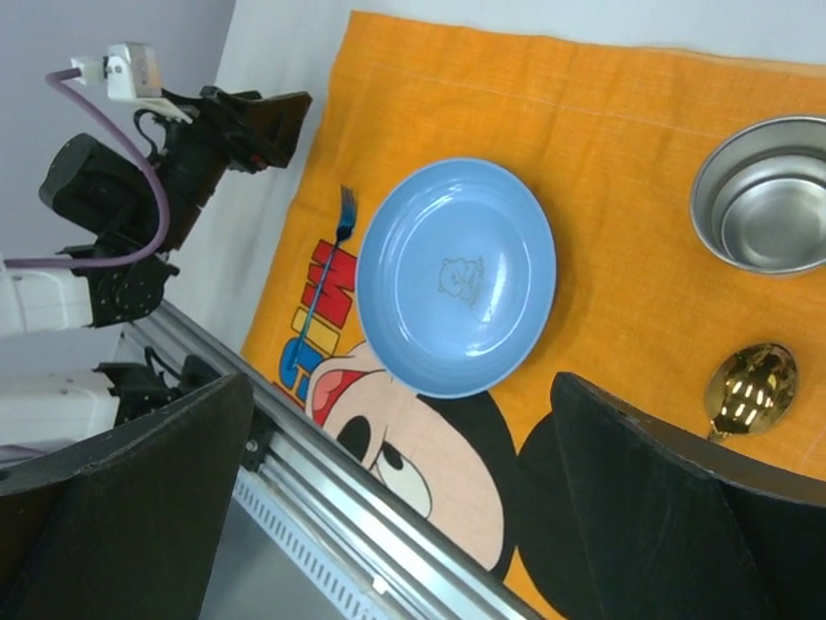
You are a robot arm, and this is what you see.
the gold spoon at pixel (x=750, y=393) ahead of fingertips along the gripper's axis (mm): 71
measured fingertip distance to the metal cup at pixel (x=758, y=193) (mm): 294
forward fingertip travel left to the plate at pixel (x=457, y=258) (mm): 242
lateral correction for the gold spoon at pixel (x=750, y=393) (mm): right 201
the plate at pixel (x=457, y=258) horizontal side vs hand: right
